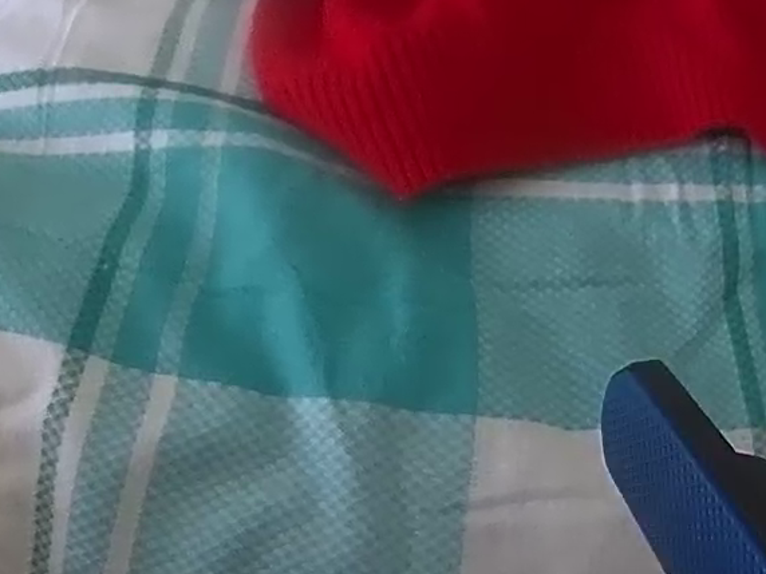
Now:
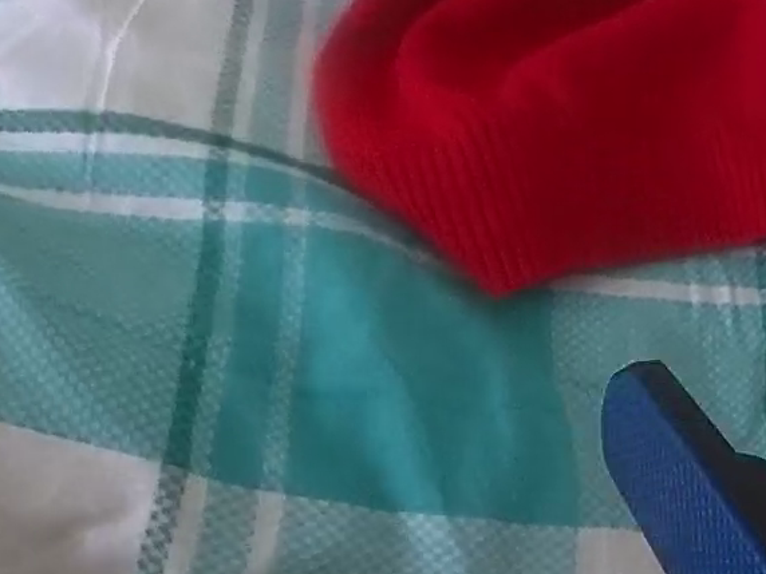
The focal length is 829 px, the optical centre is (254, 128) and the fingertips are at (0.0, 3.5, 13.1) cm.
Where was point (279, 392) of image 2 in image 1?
[184, 291]
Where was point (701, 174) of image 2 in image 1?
[639, 75]
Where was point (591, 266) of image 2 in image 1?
[514, 169]
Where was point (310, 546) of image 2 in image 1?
[198, 426]
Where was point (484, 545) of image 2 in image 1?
[367, 428]
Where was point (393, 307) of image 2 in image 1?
[296, 212]
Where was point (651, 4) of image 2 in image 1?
out of view
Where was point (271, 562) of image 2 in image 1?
[159, 439]
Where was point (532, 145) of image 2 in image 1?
[440, 57]
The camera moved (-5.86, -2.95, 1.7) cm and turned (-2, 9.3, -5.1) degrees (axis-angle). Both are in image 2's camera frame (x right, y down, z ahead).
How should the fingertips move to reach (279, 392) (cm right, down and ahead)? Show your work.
Match in image 1: (184, 291)
Lens distortion: small
Corrected for the turn = (184, 291) rotated by (2, -9.3, 5.1) degrees = (33, 252)
Shift in x = 33 - 279 = -246 px
Pixels from centre = 33 - 254 = -221 px
Depth = (focal length * move right - pixels from centre * move ahead) / shift = (829 * (-5.86) - (-221) * 1.7) / (-246) = (-4857.94 - (-375.7)) / (-246) = -4482.24 / (-246) = 18.2 cm
Right of the camera ~ 0.6 cm
Down from the camera ~ 6.0 cm
From the fingertips = (right, down, depth) - fingertips = (0.6, 6.0, 18.2) - (0.0, 3.5, 13.1) = (0.6, 2.5, 5.1) cm
Between the fingers? no
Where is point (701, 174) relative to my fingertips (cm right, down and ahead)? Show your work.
Match in image 1: (639, 75)
Lens distortion: too large to triangulate
Depth ~ 22.5 cm
Right of the camera ~ 13.6 cm
Down from the camera ~ 1.4 cm
From the fingertips = (right, down, depth) - fingertips = (13.6, 1.4, 22.5) - (0.0, 3.5, 13.1) = (13.6, -2.1, 9.4) cm
Between the fingers? no
